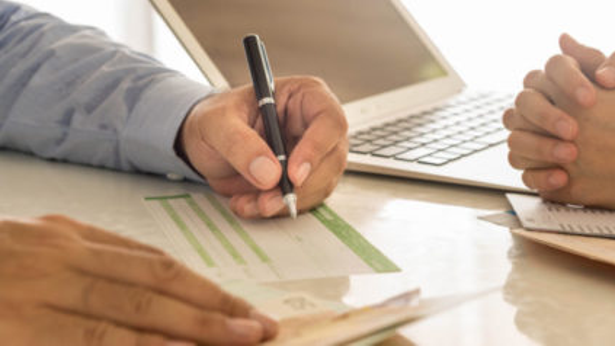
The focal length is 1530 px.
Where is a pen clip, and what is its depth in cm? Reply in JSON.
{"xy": [268, 69], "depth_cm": 104.3}
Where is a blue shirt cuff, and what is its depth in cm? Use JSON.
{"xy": [162, 127], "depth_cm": 108.8}
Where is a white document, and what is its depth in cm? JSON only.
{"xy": [263, 240], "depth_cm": 95.4}
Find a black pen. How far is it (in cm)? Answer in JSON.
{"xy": [269, 112], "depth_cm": 101.3}
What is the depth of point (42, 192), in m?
1.058
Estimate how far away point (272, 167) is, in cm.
97.9
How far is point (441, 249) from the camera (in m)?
0.951
